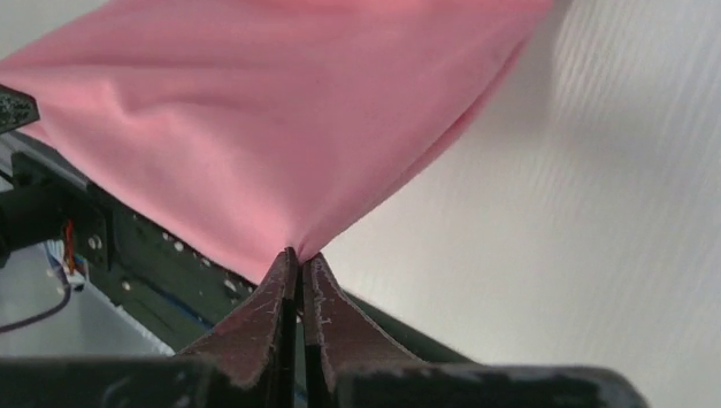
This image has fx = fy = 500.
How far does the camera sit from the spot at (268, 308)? Close to 9.5 cm.
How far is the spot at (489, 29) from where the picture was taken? About 21.0 cm.
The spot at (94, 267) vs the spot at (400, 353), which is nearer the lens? The spot at (400, 353) is in front.
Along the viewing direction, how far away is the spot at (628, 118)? Depth: 20.6 cm.
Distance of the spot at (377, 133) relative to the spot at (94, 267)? 42.8 cm or so.
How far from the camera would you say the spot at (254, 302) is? About 9.9 cm from the camera.
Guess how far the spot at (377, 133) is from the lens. Maybe 18.1 cm.
